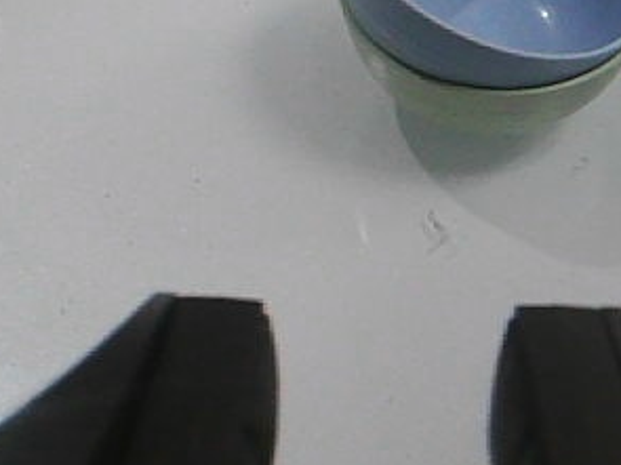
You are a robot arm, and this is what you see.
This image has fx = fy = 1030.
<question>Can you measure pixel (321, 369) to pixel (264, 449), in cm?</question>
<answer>29.6</answer>
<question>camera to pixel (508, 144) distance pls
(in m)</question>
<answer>0.452</answer>
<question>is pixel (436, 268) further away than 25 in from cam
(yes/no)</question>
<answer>no</answer>
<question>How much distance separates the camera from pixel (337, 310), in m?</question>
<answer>0.409</answer>
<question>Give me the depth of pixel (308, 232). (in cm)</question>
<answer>43.1</answer>
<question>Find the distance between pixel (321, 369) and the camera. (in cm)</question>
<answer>39.5</answer>
